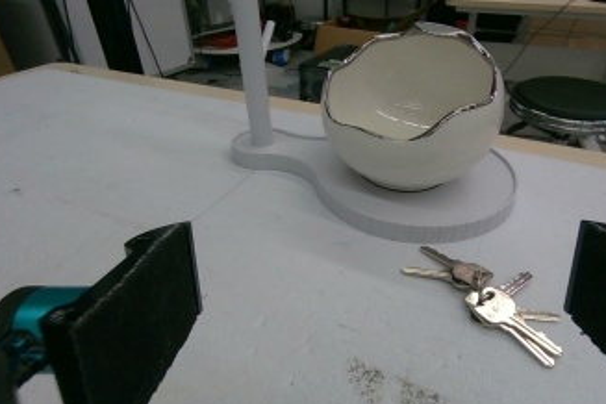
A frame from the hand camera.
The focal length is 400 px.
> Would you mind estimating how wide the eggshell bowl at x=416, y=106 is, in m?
About 0.126 m
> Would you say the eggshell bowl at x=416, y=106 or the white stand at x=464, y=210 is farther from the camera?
The eggshell bowl
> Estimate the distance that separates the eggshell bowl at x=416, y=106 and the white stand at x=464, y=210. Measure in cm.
About 10.6 cm
